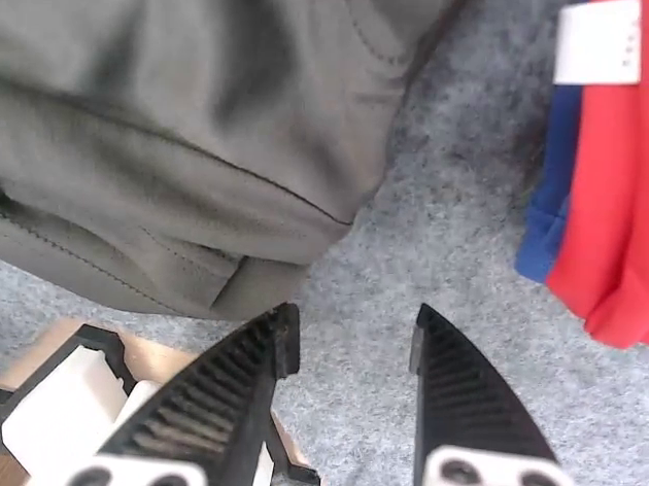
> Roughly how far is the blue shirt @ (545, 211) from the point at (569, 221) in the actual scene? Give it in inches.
1.2 inches
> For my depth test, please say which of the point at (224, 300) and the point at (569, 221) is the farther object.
The point at (224, 300)
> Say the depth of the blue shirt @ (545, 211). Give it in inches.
5.1 inches
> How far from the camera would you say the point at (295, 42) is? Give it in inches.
4.4 inches
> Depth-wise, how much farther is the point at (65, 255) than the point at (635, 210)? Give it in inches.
2.3 inches
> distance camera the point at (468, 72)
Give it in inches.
4.9 inches
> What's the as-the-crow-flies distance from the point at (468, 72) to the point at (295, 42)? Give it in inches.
1.9 inches
